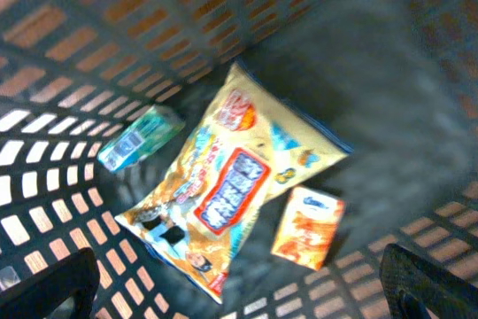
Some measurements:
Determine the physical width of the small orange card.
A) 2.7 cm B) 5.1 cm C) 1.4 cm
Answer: B
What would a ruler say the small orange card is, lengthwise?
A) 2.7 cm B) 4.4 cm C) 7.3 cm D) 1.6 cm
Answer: C
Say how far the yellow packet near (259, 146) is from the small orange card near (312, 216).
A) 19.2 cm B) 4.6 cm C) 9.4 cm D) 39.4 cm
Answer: C
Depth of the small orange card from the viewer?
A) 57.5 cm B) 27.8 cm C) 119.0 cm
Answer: B
